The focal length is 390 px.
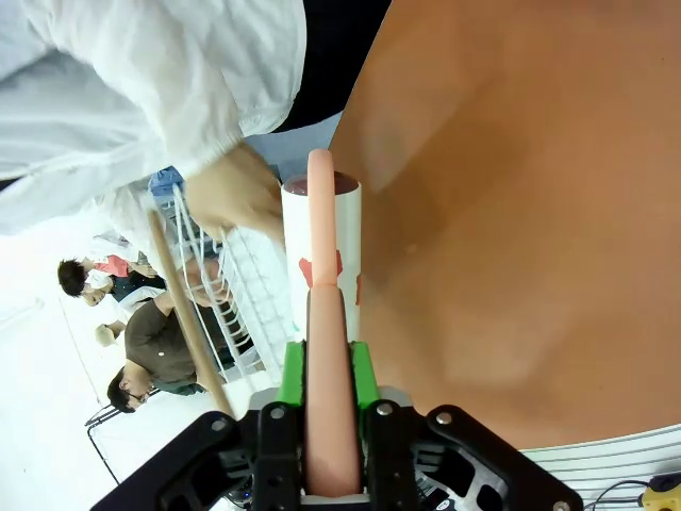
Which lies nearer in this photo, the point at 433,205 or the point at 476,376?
the point at 433,205

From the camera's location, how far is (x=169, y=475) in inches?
3.12

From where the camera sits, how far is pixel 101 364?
3.30m

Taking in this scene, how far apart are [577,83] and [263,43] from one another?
438mm

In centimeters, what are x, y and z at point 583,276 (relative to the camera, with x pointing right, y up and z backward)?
(25.6, -1.4, -35.2)

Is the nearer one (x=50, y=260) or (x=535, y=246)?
(x=535, y=246)

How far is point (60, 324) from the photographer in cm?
337.0

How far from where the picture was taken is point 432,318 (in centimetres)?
61.3

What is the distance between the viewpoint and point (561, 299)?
1.271 feet

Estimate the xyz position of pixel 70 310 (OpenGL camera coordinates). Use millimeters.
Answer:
(-2943, -514, -3467)

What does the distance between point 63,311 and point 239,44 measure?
4206mm

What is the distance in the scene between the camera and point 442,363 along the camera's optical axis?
2.098 ft

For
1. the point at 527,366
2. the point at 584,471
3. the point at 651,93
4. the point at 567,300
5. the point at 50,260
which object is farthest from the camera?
the point at 50,260

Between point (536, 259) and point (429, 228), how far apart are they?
17.5cm

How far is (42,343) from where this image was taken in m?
3.20

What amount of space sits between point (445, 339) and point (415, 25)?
46.7cm

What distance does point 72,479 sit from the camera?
8.706 ft

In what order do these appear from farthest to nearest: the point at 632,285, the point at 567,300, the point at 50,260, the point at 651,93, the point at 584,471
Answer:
the point at 50,260 > the point at 584,471 > the point at 567,300 > the point at 632,285 > the point at 651,93

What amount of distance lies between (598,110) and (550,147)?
0.224 ft

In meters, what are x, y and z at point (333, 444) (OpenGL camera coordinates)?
(-0.002, -0.050, -0.098)

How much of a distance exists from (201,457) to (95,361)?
13.657ft

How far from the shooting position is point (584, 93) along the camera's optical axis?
274mm

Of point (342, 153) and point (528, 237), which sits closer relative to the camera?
point (528, 237)
